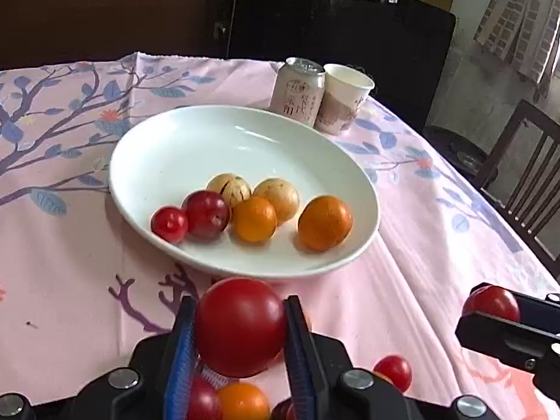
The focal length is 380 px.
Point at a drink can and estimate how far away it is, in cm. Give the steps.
Pixel: (298, 90)
Opposite edges: (275, 82), (321, 97)
Span in the image = √((321 - 275)² + (97 - 82)²) = 48 px
Physical span ≈ 6.2 cm
Depth = focal length · physical span / span in the image = 380 · 6.2 / 48 = 49.1 cm
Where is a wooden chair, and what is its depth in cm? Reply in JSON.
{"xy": [545, 185], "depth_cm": 70.2}
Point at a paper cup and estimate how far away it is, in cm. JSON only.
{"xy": [346, 98], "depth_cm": 46.6}
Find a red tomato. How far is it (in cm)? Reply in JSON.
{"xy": [241, 325], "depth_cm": 10.5}
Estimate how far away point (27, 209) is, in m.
0.298
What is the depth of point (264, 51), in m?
1.135
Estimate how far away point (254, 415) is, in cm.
18.7
